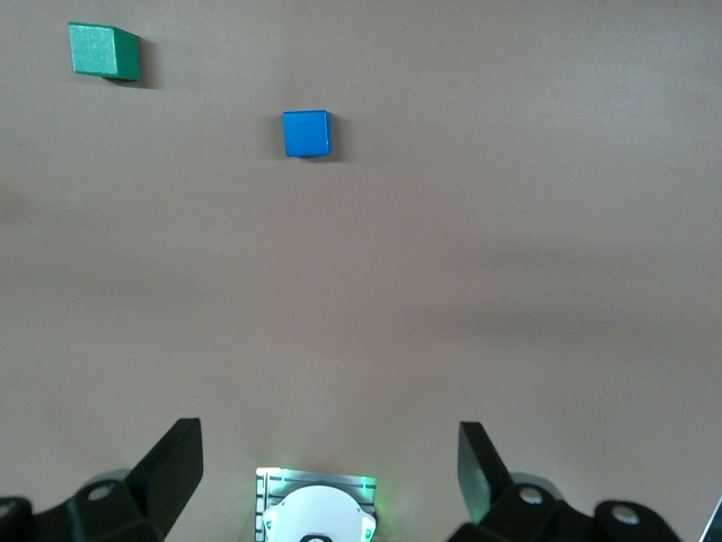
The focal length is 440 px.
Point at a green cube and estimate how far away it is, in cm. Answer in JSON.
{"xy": [104, 51], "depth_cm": 47.0}
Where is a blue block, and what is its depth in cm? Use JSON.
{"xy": [307, 129], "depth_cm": 49.8}
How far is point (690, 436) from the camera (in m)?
0.680
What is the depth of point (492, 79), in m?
0.523
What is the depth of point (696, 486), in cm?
71.0
